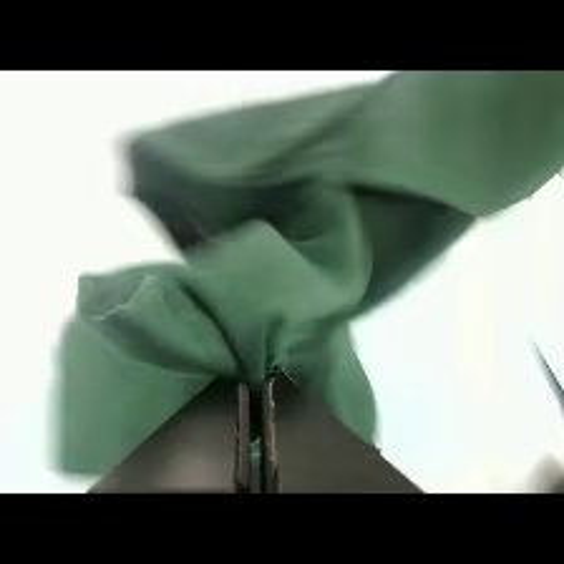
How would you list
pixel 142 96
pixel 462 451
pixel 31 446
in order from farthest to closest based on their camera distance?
pixel 462 451 → pixel 142 96 → pixel 31 446

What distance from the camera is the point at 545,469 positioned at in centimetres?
68.5

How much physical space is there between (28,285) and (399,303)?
374 mm

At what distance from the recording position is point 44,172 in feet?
1.487

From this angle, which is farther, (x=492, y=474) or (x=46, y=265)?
(x=492, y=474)

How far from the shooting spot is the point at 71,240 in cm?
45.7

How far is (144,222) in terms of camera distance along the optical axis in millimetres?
494

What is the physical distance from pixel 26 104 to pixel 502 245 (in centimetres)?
58.4

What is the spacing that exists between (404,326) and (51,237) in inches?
14.33

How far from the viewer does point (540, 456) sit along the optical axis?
687mm

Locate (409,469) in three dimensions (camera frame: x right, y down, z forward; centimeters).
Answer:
(14.1, 17.2, 58.3)

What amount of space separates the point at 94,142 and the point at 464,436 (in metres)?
0.467

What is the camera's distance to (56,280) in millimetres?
446

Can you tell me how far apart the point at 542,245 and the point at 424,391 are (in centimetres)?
33.9

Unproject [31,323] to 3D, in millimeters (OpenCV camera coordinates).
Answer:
(-165, 23, 430)

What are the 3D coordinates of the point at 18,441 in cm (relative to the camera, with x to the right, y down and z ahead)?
(-16.5, 10.2, 41.0)

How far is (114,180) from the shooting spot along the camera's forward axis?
1.593 ft

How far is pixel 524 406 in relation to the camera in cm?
70.3

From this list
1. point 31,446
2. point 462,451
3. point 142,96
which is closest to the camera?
point 31,446

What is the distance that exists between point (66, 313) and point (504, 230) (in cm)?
57.8

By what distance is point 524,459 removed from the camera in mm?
674

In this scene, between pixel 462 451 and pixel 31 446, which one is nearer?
pixel 31 446
